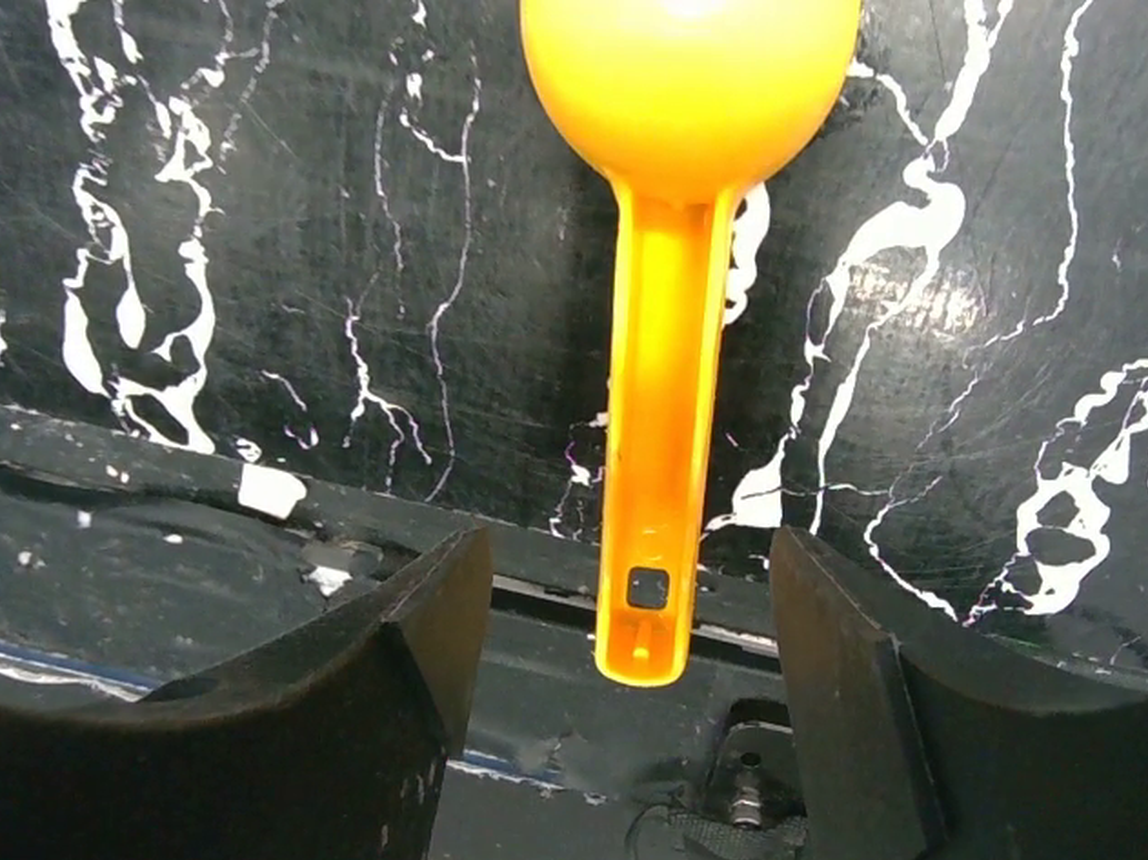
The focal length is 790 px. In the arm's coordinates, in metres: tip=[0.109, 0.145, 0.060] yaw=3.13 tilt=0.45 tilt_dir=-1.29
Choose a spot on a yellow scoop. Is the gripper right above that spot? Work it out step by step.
Yellow scoop: pixel (688, 86)
Going straight down, the gripper lands at: (646, 477)
Offset right in the image ≈ 0.008 m
Offset up in the image ≈ 0.079 m
Image right, in the arm's axes = (cos(yaw), sin(yaw)) = (cos(3.13), sin(3.13)) = (-1.000, 0.012)
Image up, in the arm's axes = (-sin(yaw), cos(yaw)) = (-0.012, -1.000)
Move = offset right * image right + offset up * image up = 0.008 * (-1.000, 0.012) + 0.079 * (-0.012, -1.000) = (-0.009, -0.079) m
Target = tip + move = (0.109, 0.145) + (-0.009, -0.079) = (0.100, 0.066) m
Length of the move = sqrt((-0.009)^2 + (-0.079)^2) = 0.080 m
Lined up (within 0.02 m)? 0.080 >= 0.02, so no
